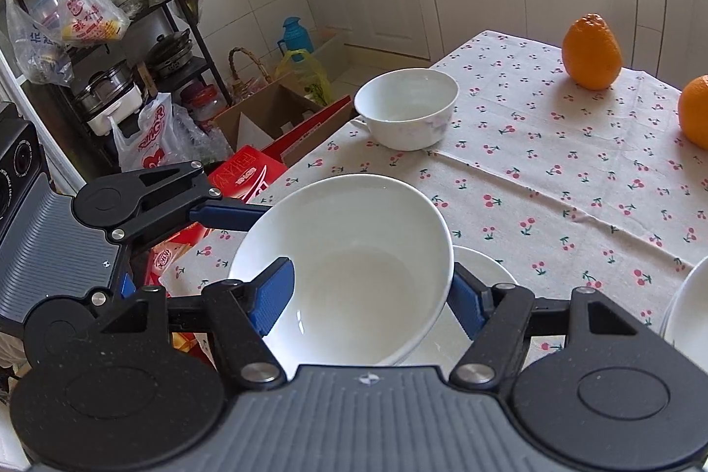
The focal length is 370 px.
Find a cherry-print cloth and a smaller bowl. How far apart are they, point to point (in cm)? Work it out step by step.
Cherry-print cloth: at (577, 190), depth: about 29.7 cm
Smaller bowl: at (406, 106), depth: about 41.6 cm
Gap across the image: about 17.6 cm
Depth gap = 41.6 - 29.7 = 11.9 cm
Distance = sqrt(gap across the image^2 + depth gap^2) = sqrt(17.6^2 + 11.9^2) = 21.2 cm
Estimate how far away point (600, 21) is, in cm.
33.8
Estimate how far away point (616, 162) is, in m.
0.30
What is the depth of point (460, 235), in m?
0.30
